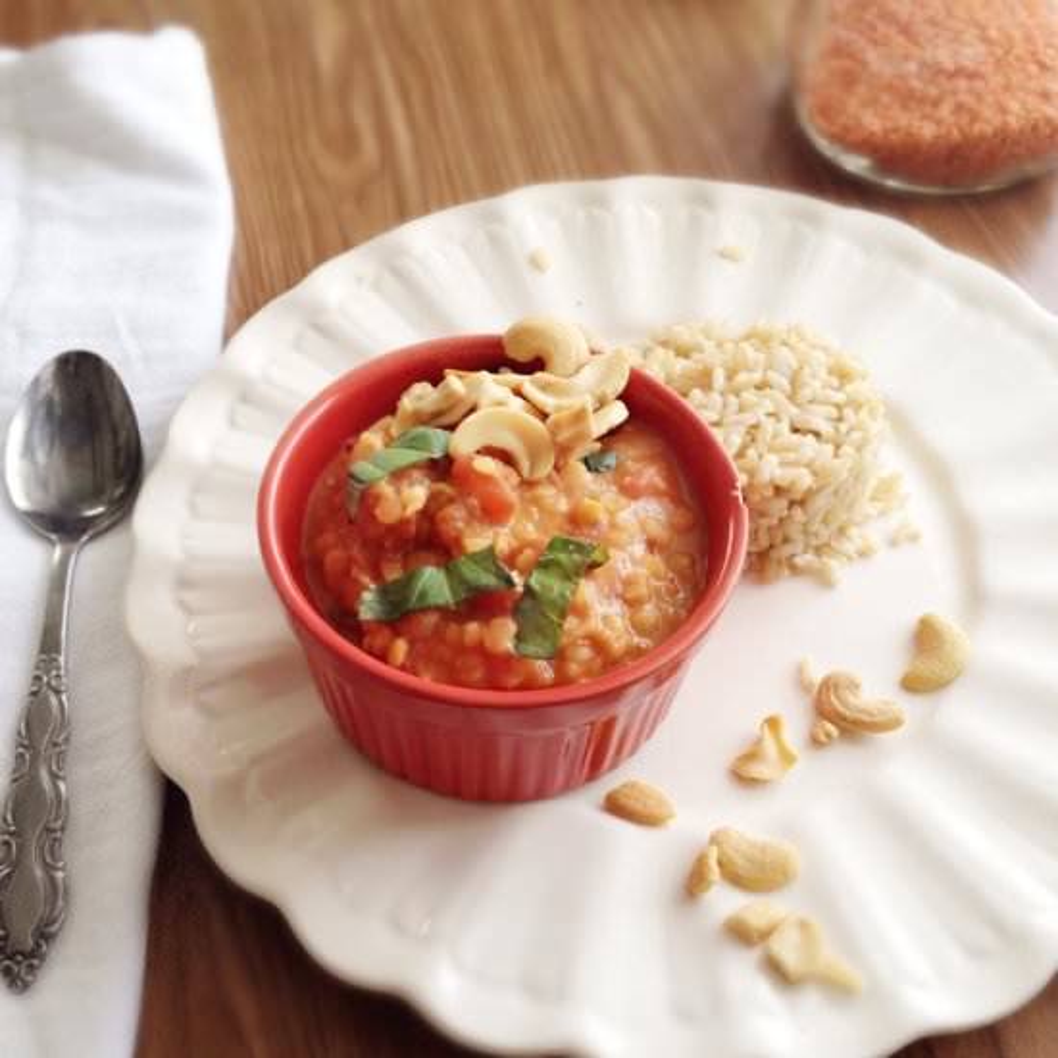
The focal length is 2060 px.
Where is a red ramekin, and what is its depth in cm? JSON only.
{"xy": [474, 716], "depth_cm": 39.3}
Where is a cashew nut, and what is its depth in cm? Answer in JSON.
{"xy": [506, 439], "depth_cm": 41.5}
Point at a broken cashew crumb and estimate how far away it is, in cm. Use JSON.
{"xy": [808, 957], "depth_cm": 39.3}
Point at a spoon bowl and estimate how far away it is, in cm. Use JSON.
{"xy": [74, 449], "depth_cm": 49.4}
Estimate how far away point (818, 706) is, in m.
0.44
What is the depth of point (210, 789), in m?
0.42
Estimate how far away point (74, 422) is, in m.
0.50
